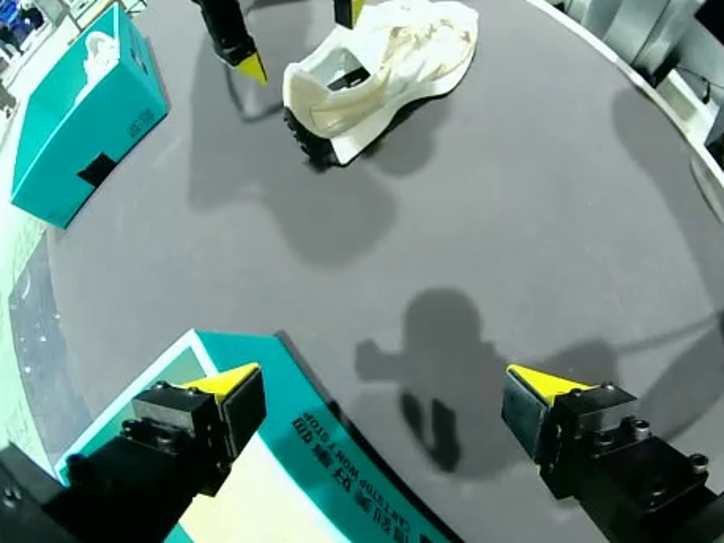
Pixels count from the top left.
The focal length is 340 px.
> In this photo, does the shoe at (380, 70) lie less than 60 centimeters from the point the shot was taken from?
A: No
B: Yes
B: Yes
> Is the spot at pixel (387, 406) or the spot at pixel (232, 409) the nearer one?
A: the spot at pixel (387, 406)
B: the spot at pixel (232, 409)
B: the spot at pixel (232, 409)
> How far is the spot at pixel (169, 455) from where the picture was taken?
A: 5.4 centimeters
B: 7.6 centimeters
A: 5.4 centimeters
